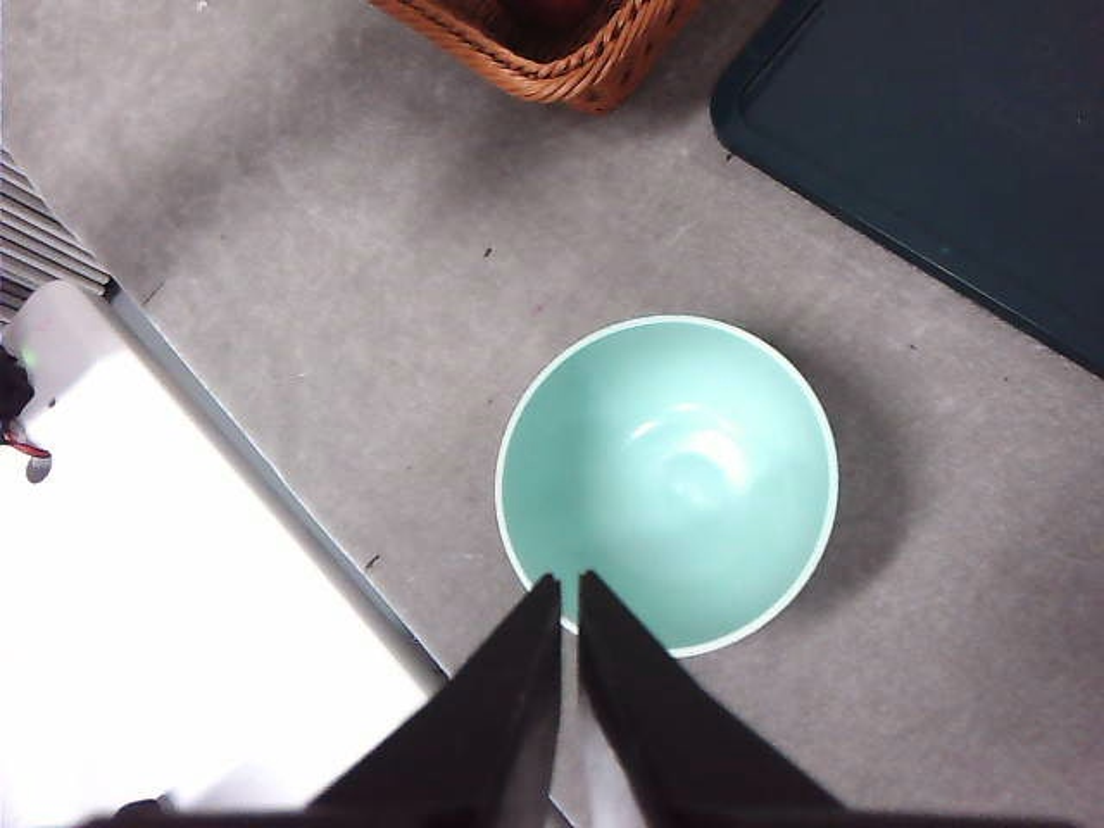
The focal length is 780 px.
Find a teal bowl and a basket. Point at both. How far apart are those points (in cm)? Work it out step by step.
Teal bowl: at (668, 449), depth ≈ 31.1 cm
Basket: at (589, 68), depth ≈ 31.4 cm
Difference across the image ≈ 15.7 cm
Depth difference = 31.4 − 31.1 = 0.3 cm
Total distance = √(difference across the image² + depth difference²) = √(15.7² + 0.3²) = 15.7 cm
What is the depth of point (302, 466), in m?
0.39
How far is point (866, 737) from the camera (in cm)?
27.6
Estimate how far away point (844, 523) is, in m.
0.30
